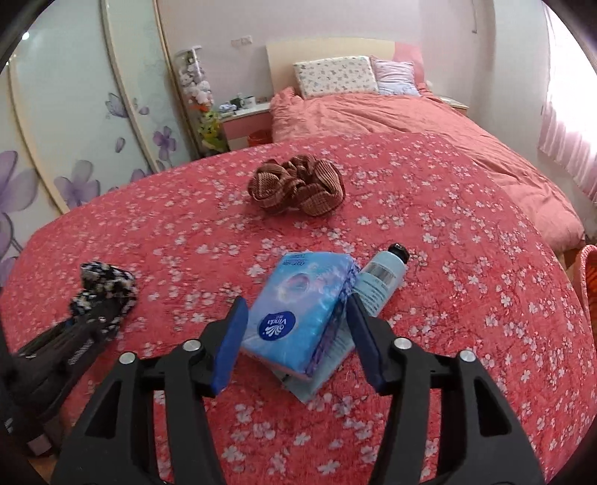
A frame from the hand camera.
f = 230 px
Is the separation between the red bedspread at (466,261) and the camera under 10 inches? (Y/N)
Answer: Y
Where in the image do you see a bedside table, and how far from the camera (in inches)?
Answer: (246,119), 62 inches
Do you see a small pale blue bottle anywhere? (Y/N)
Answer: Y
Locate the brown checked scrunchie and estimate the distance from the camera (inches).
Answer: (297,190), 8 inches
